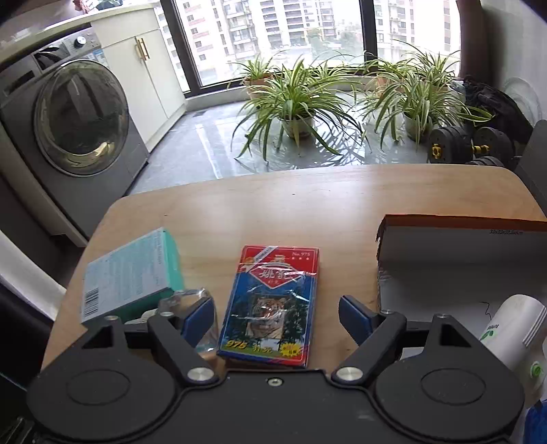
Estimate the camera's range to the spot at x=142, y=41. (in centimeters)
92.6 cm
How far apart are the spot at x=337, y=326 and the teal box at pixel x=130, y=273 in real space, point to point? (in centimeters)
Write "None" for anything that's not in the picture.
16.4 cm
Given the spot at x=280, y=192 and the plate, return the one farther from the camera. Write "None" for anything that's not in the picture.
None
